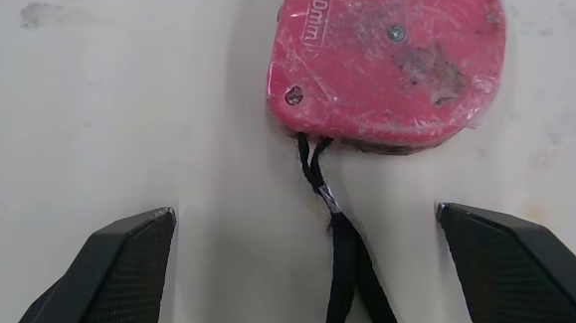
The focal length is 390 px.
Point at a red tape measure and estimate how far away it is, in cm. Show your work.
Location: (386, 43)
Edges: (277, 26), (503, 56)
Span in the image = √((503 − 277)² + (56 − 26)²) = 228 px
Physical span ≈ 6.0 cm
Distance = focal length × physical span / span in the image = 390 × 6.0 / 228 = 10.3 cm
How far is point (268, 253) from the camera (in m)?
0.105
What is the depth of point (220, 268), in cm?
10.5
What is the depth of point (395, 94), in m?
0.099
